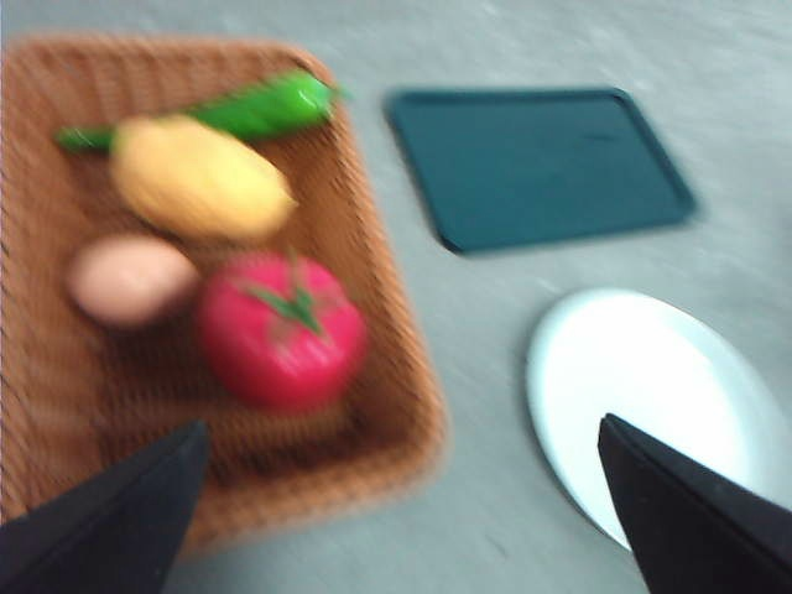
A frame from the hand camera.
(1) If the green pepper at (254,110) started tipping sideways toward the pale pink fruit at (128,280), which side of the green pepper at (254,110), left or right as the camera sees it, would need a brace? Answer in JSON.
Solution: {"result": "left"}
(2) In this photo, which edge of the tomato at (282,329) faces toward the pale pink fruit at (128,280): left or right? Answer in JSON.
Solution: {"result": "left"}
